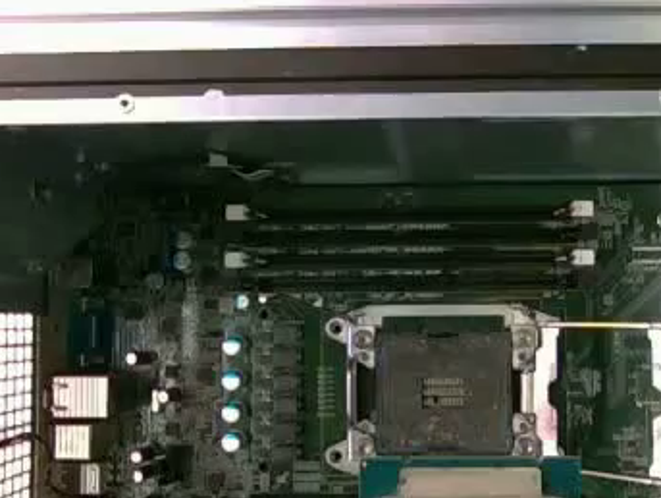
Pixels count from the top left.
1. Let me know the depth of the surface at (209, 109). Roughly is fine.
Roughly 20cm
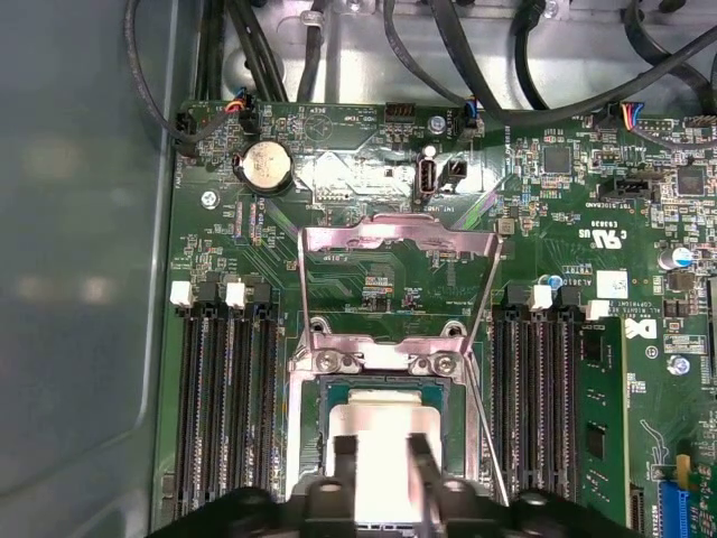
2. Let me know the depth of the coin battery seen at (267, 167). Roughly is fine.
Roughly 18cm
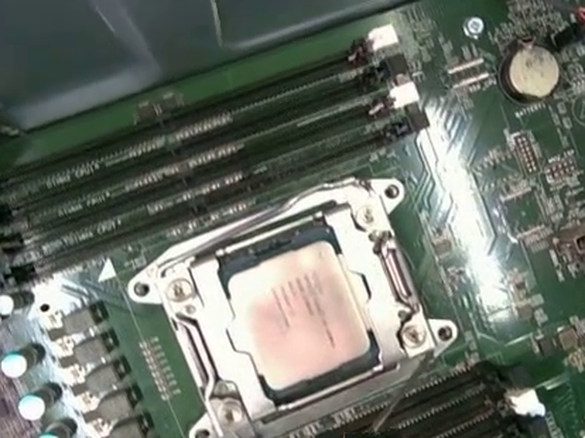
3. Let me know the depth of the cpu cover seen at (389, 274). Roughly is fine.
Roughly 20cm
